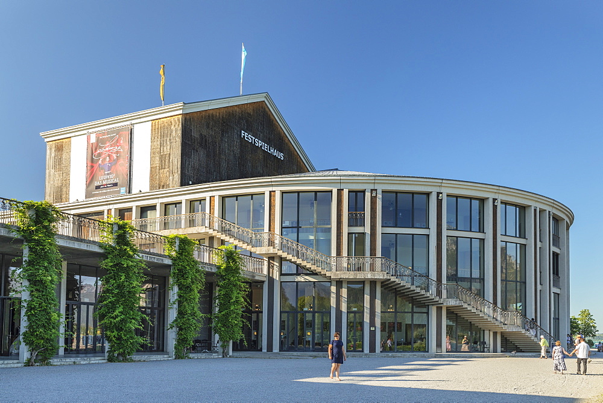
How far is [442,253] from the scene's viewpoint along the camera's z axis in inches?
1475

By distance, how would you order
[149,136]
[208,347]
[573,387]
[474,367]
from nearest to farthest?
[573,387], [474,367], [208,347], [149,136]

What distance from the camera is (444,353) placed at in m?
35.6

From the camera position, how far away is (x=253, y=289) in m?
37.9

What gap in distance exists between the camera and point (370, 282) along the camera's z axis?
3634 cm

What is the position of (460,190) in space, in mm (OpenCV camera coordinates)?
(9108, -603, 38062)

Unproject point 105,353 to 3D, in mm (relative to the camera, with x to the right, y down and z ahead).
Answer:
(-8300, 6413, 28188)

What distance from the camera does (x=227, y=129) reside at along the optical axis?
1750 inches

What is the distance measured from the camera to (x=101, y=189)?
4300 centimetres

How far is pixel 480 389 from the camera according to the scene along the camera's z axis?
17062 mm

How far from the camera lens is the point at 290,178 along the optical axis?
123ft

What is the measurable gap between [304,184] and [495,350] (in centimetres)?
1421

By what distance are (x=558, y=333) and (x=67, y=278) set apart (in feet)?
105

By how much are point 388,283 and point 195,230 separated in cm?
1109

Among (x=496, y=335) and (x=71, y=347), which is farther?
(x=496, y=335)

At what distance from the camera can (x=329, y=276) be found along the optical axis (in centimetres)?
3566

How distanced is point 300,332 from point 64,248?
15623mm

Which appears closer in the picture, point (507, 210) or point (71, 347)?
point (71, 347)

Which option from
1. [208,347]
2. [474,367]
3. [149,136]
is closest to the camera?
[474,367]

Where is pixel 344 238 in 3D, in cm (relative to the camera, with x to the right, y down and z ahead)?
(235, 205, 3678)

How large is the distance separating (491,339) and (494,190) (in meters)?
8.49

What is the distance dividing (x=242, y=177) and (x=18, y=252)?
70.4 feet
